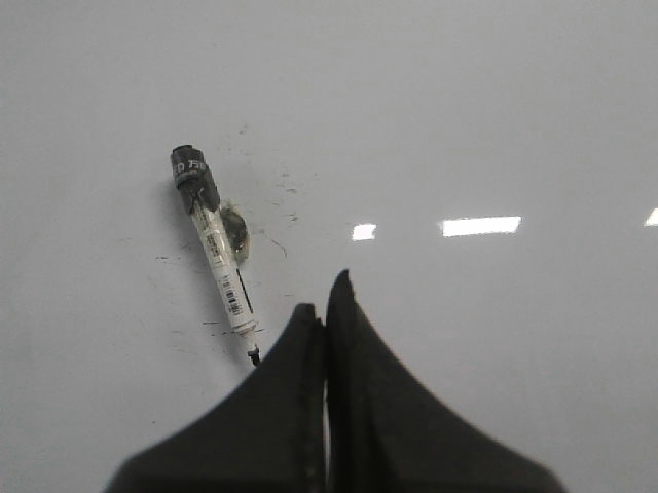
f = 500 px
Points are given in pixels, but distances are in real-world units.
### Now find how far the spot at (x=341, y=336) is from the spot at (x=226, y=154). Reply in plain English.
Roughly 245 millimeters.

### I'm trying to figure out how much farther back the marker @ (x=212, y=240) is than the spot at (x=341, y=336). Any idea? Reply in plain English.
193 millimeters behind.

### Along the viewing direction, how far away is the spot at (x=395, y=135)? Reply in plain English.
Roughly 334 millimeters.

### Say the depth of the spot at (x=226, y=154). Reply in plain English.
Around 328 millimeters.

